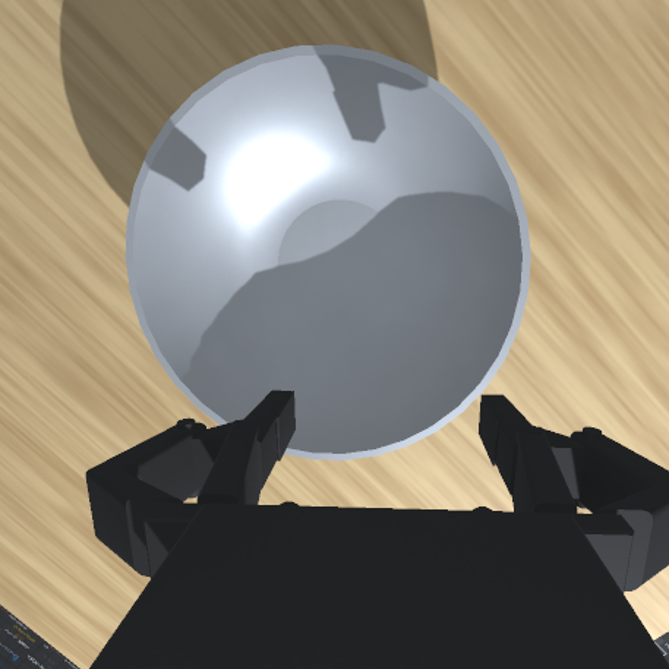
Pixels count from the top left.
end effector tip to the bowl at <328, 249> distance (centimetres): 10
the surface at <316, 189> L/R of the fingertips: left
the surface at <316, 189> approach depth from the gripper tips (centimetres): 8
